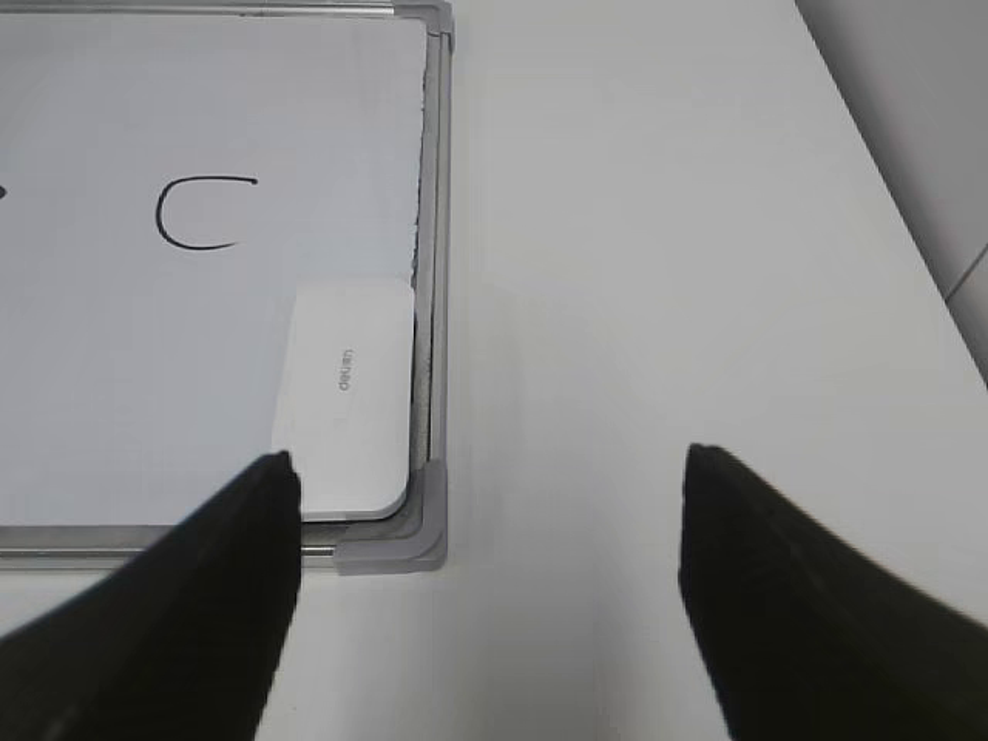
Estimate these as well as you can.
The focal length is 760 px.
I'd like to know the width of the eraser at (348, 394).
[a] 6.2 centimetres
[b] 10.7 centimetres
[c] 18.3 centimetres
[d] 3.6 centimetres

[a]

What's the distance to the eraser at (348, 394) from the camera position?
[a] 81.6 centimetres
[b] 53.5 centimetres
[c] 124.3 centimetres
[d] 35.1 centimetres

[d]

